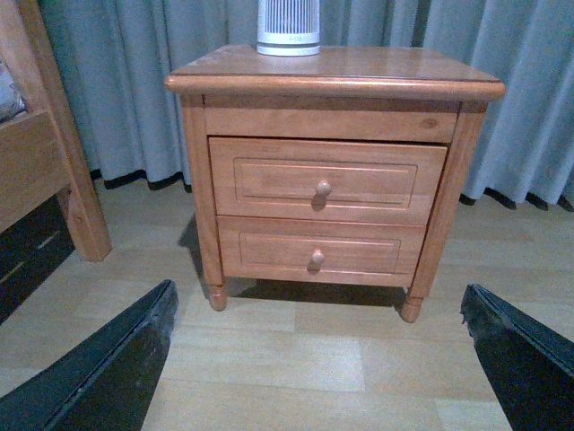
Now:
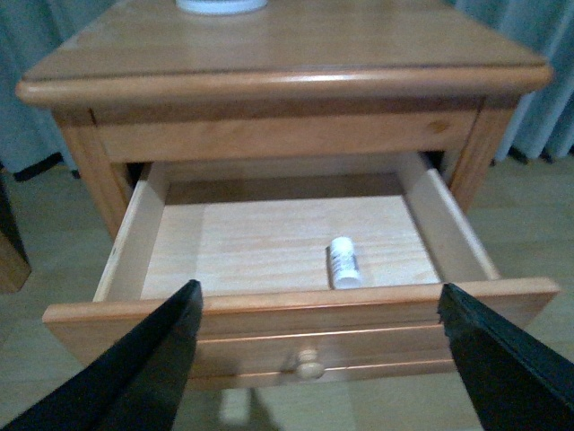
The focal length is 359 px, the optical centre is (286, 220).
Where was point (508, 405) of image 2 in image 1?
on the gripper
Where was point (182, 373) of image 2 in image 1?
on the gripper
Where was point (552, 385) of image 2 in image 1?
on the gripper
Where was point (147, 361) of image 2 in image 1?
on the gripper
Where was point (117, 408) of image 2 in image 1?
on the gripper
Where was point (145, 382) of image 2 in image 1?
on the gripper
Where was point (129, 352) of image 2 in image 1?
on the gripper
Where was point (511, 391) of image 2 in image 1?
on the gripper
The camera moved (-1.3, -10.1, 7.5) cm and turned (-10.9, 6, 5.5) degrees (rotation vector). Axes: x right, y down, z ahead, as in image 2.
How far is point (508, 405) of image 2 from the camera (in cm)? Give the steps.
In image 1: it moves with the camera, so can't triangulate
Depth by eye: about 7.5 cm
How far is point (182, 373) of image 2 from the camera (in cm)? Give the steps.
In image 1: it moves with the camera, so can't triangulate
Depth by eye: about 8.8 cm
